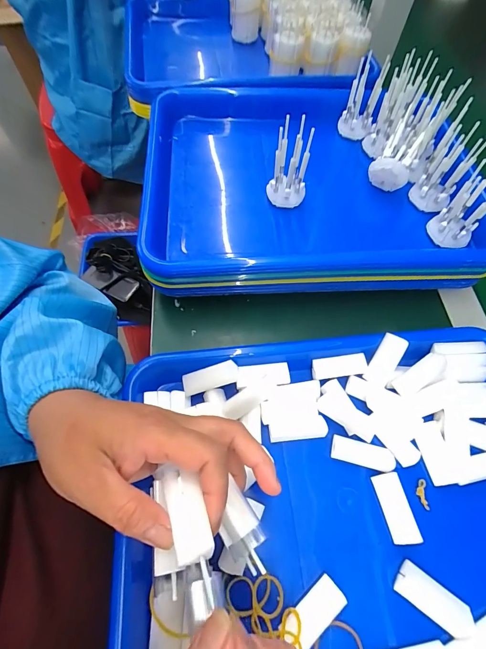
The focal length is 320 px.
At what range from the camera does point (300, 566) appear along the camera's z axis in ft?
0.758

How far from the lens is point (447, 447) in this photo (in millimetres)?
258

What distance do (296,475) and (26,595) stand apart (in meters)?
0.195

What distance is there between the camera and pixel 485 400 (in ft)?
0.898

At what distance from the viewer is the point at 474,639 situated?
0.210 m

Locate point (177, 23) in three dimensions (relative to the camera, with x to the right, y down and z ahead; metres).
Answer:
(-0.105, -0.485, 0.522)

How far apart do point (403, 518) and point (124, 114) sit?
95.3cm

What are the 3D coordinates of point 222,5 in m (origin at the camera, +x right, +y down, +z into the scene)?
(-0.032, -0.483, 0.492)

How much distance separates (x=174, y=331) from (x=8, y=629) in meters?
0.226

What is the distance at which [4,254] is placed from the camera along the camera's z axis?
0.284m

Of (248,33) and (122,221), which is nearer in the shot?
(248,33)

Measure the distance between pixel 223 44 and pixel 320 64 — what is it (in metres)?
0.171

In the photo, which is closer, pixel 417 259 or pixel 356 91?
pixel 417 259

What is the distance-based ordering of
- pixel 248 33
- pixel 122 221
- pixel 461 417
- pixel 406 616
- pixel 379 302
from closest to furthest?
pixel 406 616 < pixel 461 417 < pixel 379 302 < pixel 248 33 < pixel 122 221

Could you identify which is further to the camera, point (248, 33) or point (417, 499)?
point (248, 33)

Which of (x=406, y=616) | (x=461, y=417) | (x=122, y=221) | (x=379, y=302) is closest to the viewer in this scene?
(x=406, y=616)

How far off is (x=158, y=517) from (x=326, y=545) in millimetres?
140

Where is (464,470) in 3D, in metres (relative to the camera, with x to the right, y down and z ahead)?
(0.172, 0.113, 0.251)

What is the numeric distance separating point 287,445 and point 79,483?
0.157 meters

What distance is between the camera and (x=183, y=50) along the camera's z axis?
507 mm

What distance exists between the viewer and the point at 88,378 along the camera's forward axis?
0.736 ft

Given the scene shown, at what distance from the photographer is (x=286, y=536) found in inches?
9.51

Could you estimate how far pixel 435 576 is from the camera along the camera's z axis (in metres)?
0.227
